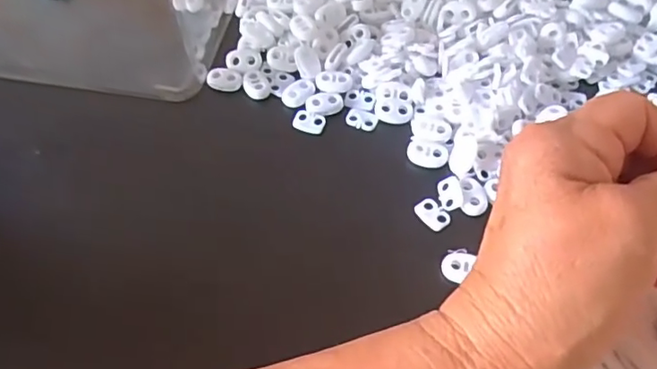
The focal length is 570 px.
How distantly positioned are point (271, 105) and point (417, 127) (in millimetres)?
94

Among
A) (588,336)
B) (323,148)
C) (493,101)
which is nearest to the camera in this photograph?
(588,336)

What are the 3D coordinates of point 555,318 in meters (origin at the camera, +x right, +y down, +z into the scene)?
(0.072, 0.043, 0.182)

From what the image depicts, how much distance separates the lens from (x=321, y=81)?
35.2 cm

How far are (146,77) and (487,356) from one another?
0.863 ft

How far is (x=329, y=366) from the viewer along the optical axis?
200 mm

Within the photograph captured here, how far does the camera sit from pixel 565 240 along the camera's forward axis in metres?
0.18

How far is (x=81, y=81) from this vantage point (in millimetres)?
349

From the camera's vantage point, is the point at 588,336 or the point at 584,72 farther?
the point at 584,72

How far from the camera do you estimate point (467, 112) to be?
1.084 feet

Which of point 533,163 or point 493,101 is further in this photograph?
point 493,101

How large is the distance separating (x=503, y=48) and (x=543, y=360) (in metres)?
0.22

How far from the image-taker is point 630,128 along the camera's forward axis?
21.0 centimetres

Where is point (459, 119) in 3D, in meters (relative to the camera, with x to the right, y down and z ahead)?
(0.076, -0.037, 0.330)

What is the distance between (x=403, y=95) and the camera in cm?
34.1

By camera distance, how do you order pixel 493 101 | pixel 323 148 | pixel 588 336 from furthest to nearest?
pixel 323 148, pixel 493 101, pixel 588 336

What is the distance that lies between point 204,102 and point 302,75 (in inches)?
2.54

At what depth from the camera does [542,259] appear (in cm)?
18.6

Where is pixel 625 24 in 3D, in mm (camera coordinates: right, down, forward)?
(187, -101, 360)

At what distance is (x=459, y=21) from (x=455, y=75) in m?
0.05

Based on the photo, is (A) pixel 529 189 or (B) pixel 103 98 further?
(B) pixel 103 98

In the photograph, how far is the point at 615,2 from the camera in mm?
366

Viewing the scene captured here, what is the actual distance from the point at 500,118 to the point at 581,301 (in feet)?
0.54
